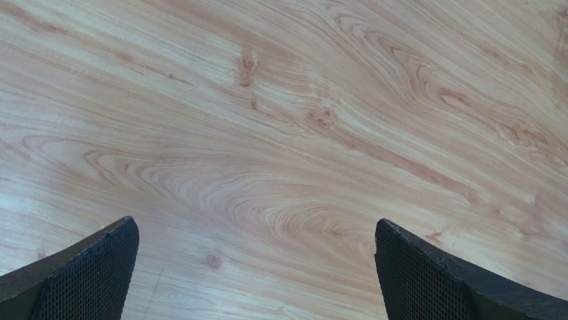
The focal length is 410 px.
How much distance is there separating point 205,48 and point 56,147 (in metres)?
0.14

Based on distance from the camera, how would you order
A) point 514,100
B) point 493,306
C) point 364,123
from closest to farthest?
point 493,306, point 364,123, point 514,100

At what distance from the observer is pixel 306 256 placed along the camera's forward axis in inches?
15.48

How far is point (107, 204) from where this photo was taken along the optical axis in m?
0.31

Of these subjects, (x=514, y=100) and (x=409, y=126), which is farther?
(x=514, y=100)

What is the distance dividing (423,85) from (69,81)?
357 mm

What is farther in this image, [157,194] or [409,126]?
[409,126]

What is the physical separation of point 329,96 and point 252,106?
8.3 cm

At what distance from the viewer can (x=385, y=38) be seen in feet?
1.45

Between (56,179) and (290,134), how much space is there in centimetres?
20.1

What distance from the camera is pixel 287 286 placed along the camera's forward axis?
383mm

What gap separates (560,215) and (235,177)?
487 millimetres

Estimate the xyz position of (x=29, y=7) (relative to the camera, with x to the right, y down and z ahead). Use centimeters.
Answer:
(-18.3, -11.0, 28.5)

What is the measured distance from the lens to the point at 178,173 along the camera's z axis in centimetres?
33.5

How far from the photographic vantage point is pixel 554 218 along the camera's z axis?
1.910ft

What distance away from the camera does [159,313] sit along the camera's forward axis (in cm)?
32.6

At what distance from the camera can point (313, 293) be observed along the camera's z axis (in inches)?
15.64

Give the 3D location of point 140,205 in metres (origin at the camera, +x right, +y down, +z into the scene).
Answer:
(-0.114, 0.036, 0.321)

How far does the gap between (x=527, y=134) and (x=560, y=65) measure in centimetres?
12.1

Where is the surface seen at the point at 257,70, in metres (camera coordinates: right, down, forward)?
(-0.024, -0.080, 0.371)

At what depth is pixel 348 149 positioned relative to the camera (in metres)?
0.42

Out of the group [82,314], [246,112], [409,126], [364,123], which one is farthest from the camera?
[409,126]

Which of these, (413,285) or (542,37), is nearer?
(413,285)
